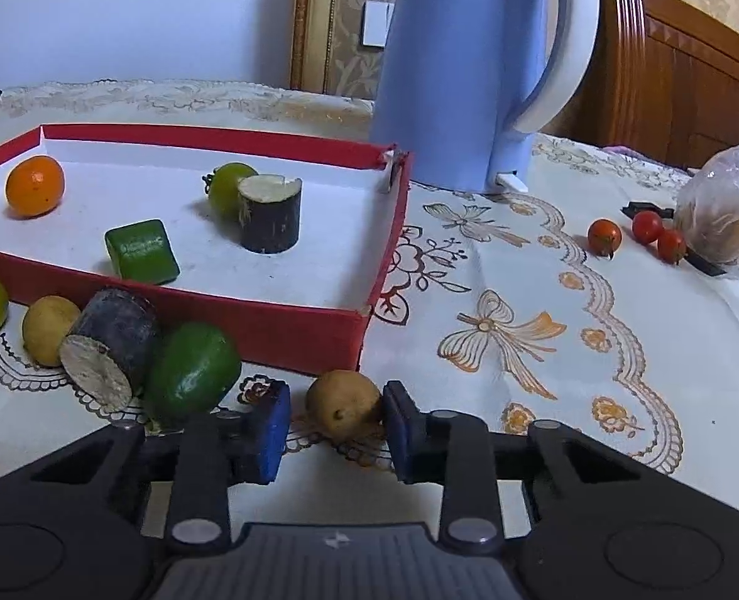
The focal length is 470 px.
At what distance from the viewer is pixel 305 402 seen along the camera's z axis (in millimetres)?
174

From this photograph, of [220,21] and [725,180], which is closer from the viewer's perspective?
[725,180]

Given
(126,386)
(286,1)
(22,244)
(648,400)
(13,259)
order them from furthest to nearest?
(286,1) → (22,244) → (648,400) → (13,259) → (126,386)

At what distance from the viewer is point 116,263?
0.194 m

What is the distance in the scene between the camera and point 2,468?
0.121m

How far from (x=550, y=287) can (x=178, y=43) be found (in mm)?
914

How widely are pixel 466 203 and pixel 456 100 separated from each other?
79 millimetres

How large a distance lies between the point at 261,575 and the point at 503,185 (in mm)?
360

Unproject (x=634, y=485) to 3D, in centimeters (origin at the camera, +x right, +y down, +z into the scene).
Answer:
(4.4, 3.0, 6.3)

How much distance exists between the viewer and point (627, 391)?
19.9cm

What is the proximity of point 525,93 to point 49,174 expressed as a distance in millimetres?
343

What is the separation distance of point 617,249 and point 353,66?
2.250 feet

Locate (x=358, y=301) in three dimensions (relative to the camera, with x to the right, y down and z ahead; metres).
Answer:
(-0.005, 0.001, 0.224)

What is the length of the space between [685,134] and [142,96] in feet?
3.661

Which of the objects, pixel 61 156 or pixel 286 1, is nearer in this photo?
pixel 61 156

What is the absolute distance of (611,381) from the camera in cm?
20.3

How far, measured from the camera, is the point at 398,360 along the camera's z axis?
199 millimetres

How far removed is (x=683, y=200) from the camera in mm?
335

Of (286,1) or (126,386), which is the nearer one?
(126,386)

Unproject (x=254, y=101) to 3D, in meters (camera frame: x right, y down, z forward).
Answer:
(-0.139, -0.245, 0.532)

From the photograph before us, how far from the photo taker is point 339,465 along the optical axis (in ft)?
0.504

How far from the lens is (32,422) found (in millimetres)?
140

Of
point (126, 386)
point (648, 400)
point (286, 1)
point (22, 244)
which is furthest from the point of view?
point (286, 1)
